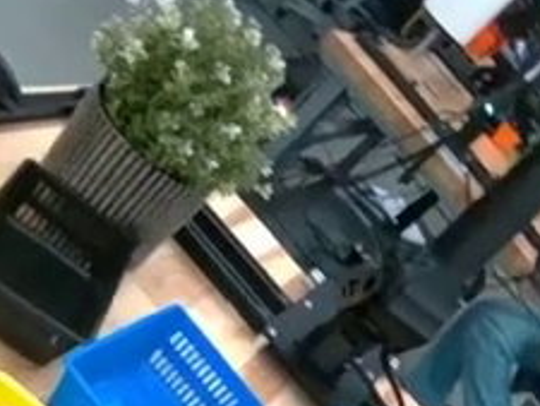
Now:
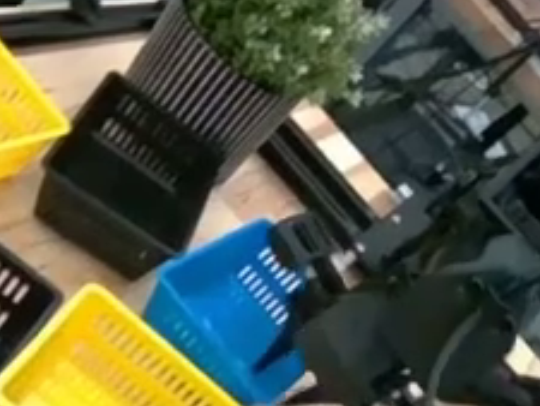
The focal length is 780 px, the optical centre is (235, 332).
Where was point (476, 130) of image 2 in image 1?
[392, 214]
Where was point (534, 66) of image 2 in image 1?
[443, 156]
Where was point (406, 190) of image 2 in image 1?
[319, 276]
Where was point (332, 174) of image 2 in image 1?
[246, 259]
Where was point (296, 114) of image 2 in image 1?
[211, 201]
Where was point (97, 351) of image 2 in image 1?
out of view
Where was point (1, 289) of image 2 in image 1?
out of view
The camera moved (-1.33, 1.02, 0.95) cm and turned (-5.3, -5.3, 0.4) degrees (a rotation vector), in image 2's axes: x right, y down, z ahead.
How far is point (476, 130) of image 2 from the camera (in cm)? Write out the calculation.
In image 1: (392, 214)
Lens distortion: small
With the camera's turn undone = (392, 214) rotated by (5.3, 5.3, -0.4) degrees = (471, 134)
Shift in x = 471 - 476 = -5 px, too small to triangulate
Depth ≈ 301.4 cm
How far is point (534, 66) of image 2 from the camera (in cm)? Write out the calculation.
In image 1: (443, 156)
Lens distortion: small
With the camera's turn undone = (443, 156) rotated by (5.3, 5.3, -0.4) degrees = (528, 70)
Shift in x = 528 - 534 = -6 px, too small to triangulate
Depth ≈ 177.1 cm
